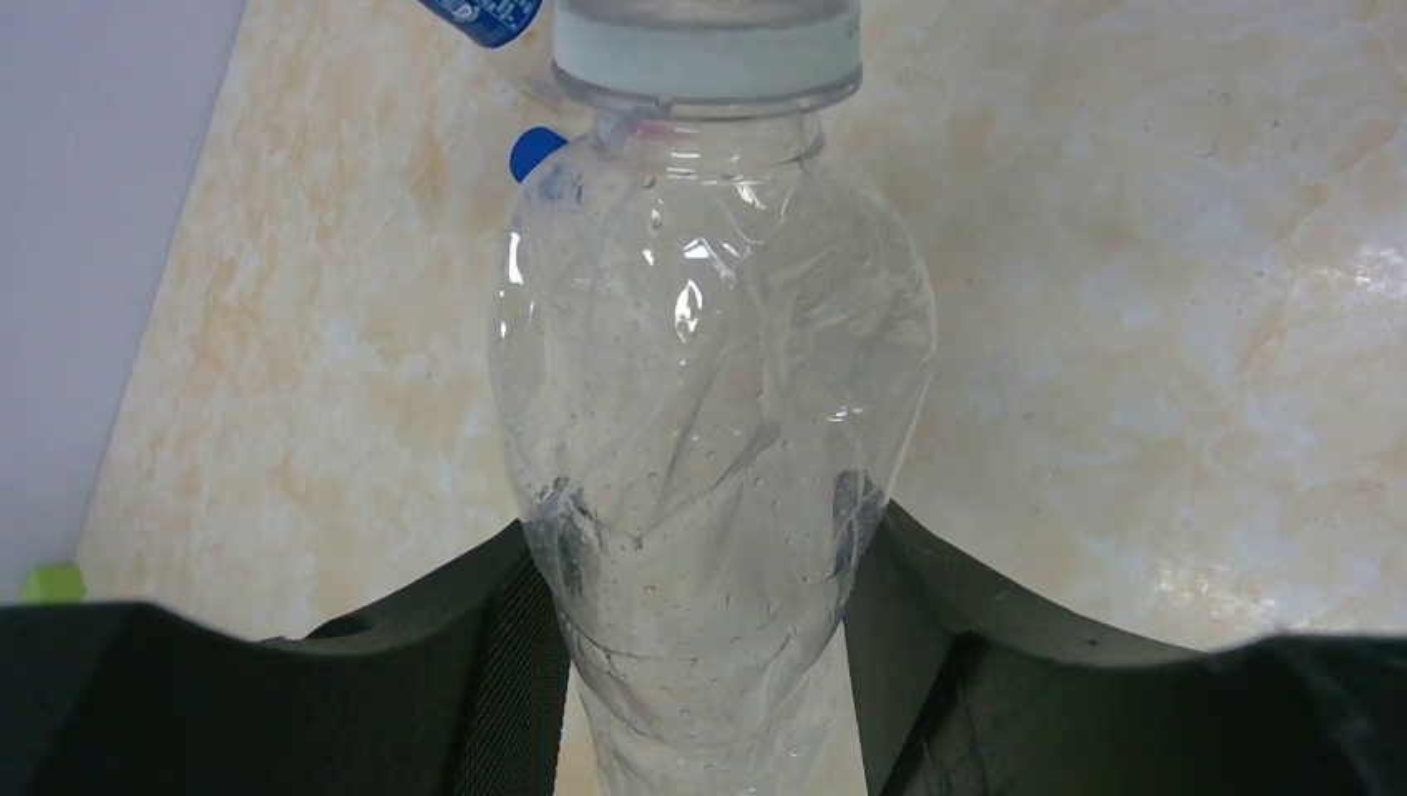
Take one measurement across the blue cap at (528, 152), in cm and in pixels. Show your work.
Real size: about 2.8 cm
Edges: (509, 168), (554, 131)
Size in pixels = sqrt((554 - 509)^2 + (168 - 131)^2) = 58 px
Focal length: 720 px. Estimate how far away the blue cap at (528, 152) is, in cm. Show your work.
Distance from the camera = focal length * real size / size in pixels = 720 * 2.8 / 58 = 34.8 cm
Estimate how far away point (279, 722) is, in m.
0.045
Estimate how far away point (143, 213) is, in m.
0.501
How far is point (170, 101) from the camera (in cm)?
49.6
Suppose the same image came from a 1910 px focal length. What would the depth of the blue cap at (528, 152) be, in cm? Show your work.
Distance from the camera = focal length * real size / size in pixels = 1910 * 2.8 / 58 = 92.2 cm
